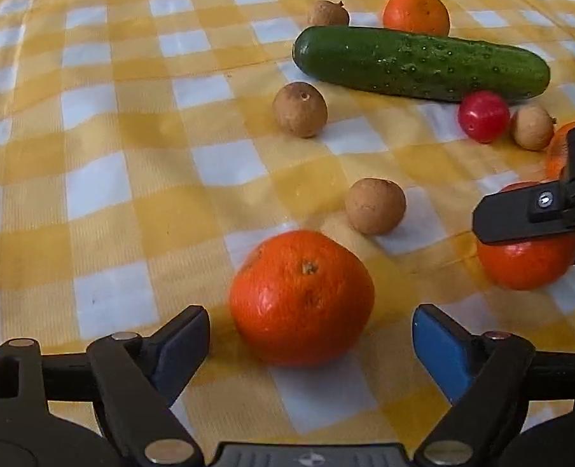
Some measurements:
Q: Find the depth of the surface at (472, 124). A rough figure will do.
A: about 23cm
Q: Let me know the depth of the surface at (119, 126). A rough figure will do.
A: about 22cm
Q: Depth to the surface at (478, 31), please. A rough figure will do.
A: about 32cm
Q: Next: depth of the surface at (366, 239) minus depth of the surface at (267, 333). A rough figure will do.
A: about 5cm
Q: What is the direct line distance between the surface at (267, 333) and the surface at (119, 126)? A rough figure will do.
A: about 14cm
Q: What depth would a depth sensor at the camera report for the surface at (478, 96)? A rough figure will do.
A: about 23cm
